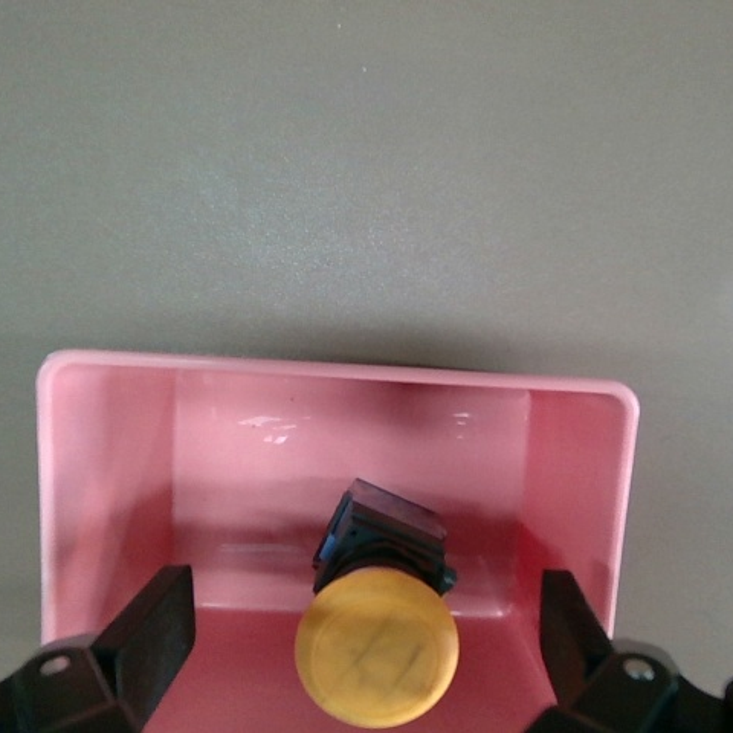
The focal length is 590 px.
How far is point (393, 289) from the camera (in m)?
0.211
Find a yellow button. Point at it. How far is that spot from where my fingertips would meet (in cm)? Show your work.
Where the fingertips would meet: at (372, 584), depth ≈ 16.4 cm
Yellow button: at (379, 634), depth ≈ 13.7 cm
Forward = object depth - fingertip depth = 13.7 - 16.4 = -2.7 cm
Right of the fingertips ≈ 0.3 cm
Down from the fingertips ≈ 0.2 cm
Total distance = sqrt(forward^2 + right^2 + down^2) = sqrt((-2.7)^2 + 0.3^2 + 0.2^2) = 2.7 cm
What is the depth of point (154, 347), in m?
0.208
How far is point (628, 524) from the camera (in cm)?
22.7
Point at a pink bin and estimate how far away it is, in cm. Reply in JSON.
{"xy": [213, 464], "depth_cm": 21.3}
